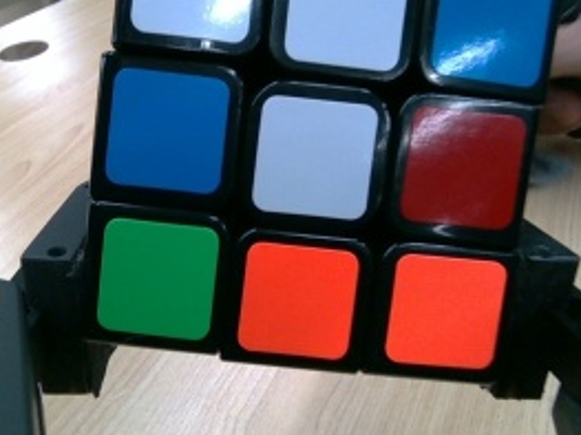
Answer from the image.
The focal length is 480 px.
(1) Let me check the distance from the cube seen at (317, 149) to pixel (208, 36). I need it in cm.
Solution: Looks like 2.3 centimeters.
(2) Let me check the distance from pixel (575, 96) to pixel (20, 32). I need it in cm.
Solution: Looks like 49.6 centimeters.
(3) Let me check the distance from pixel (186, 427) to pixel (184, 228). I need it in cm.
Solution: Looks like 12.8 centimeters.
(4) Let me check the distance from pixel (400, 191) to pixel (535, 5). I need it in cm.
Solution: Looks like 3.2 centimeters.
